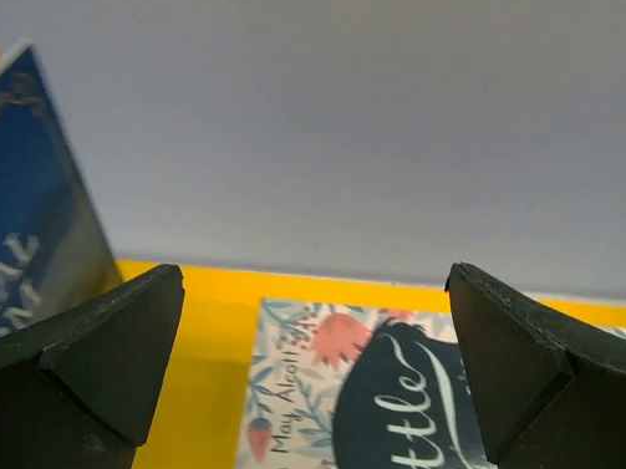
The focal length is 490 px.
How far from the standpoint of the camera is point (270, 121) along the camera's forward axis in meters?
0.48

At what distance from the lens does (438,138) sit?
1.578 ft

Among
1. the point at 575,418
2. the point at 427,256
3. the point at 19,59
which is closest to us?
the point at 575,418

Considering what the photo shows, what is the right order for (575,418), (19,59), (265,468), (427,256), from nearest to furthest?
(575,418), (19,59), (265,468), (427,256)

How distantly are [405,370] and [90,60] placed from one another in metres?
0.38

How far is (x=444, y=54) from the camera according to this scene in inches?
16.13

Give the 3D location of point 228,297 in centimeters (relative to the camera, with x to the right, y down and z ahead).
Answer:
(-5.7, 4.3, 33.4)

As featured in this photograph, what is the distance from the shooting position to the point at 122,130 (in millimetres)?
494

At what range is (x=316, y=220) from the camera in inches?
23.17

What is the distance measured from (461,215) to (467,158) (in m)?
0.09

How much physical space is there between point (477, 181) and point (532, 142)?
0.07 m

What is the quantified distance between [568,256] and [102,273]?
57.7cm

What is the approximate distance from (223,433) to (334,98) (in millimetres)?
302

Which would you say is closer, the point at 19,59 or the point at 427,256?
the point at 19,59

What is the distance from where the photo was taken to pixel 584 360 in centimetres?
7.2

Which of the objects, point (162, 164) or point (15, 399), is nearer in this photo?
point (15, 399)

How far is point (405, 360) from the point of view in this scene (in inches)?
9.21

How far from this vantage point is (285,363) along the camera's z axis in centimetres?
23.0

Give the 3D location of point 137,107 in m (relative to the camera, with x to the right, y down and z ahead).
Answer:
(-0.169, -0.123, 0.472)

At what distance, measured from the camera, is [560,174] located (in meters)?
0.51

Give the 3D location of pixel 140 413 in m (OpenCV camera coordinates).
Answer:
(-0.042, 0.044, 0.121)

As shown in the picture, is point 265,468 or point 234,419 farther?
point 234,419

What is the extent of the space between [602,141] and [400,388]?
39.0 centimetres
